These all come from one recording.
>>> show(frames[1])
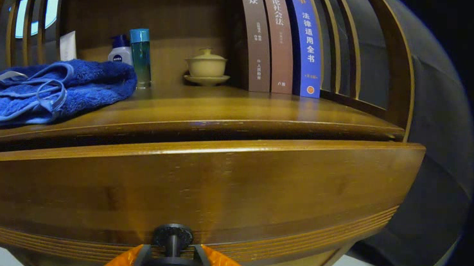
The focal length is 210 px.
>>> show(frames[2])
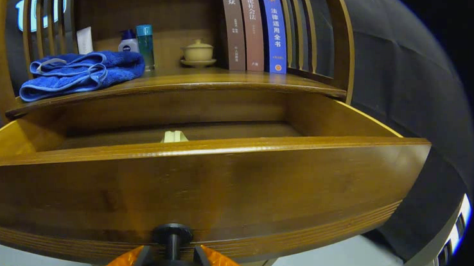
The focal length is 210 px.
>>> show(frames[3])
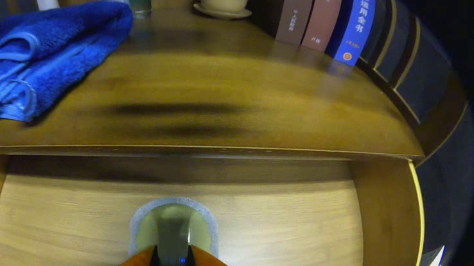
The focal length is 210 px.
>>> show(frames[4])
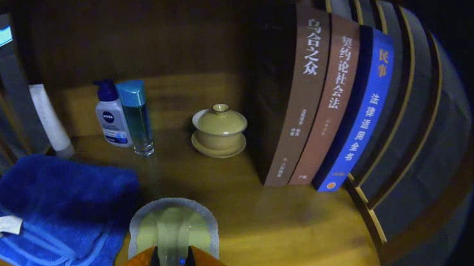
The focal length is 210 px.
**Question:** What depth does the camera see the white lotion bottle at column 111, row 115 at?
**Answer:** 28.7 centimeters.

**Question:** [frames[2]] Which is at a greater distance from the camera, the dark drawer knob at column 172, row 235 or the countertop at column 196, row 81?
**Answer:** The countertop.

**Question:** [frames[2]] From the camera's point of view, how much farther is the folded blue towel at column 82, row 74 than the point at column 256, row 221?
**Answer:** 10.2 centimeters.

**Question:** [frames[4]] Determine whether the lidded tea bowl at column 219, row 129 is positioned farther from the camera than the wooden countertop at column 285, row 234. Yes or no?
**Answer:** Yes.

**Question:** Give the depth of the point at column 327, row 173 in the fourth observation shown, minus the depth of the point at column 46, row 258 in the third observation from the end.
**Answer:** -22.6 centimeters.

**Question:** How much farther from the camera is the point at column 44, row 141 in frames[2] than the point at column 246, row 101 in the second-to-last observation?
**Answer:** 11.9 centimeters.

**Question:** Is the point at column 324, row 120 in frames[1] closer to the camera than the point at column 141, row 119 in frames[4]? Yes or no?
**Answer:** Yes.

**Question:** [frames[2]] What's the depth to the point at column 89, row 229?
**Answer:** 9.8 centimeters.

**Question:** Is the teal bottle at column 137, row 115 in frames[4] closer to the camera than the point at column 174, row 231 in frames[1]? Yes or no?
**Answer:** No.

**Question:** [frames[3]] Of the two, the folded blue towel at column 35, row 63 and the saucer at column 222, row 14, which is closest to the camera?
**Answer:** The folded blue towel.

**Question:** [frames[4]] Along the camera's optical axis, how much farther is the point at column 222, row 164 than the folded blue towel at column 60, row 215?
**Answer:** 18.6 centimeters.

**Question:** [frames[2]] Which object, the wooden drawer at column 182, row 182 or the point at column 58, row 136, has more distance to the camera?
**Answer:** The point at column 58, row 136.

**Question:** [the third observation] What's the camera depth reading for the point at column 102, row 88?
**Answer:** 12.0 centimeters.

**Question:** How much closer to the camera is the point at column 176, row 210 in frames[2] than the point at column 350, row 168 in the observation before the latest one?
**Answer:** 16.4 centimeters.

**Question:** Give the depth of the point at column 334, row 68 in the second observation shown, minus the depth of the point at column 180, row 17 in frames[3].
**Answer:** 6.4 centimeters.

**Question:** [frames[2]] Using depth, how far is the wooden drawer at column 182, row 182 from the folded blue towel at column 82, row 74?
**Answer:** 25.7 centimeters.

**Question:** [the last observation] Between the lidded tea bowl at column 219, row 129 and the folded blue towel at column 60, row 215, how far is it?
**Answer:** 23.3 centimeters.

